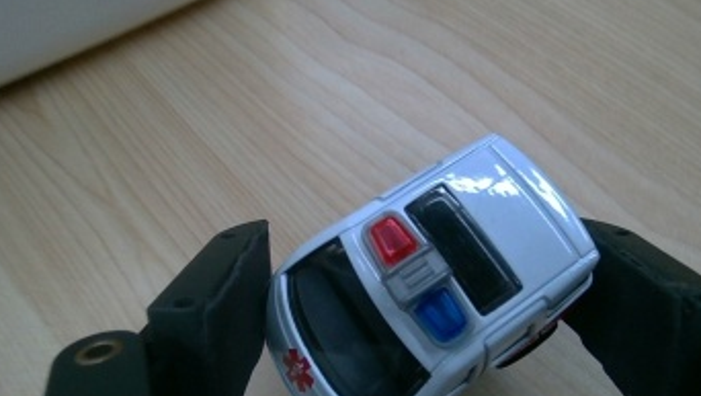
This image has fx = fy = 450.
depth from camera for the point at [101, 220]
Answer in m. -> 0.158m
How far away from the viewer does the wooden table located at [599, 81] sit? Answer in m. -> 0.166m
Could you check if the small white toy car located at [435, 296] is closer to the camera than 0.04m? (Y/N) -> N
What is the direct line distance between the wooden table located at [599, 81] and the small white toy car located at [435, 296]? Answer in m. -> 0.137m
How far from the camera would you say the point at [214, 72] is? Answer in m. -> 0.180m
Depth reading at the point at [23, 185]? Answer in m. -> 0.165m
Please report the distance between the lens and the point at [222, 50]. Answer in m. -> 0.184m
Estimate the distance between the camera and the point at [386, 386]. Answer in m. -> 0.073m
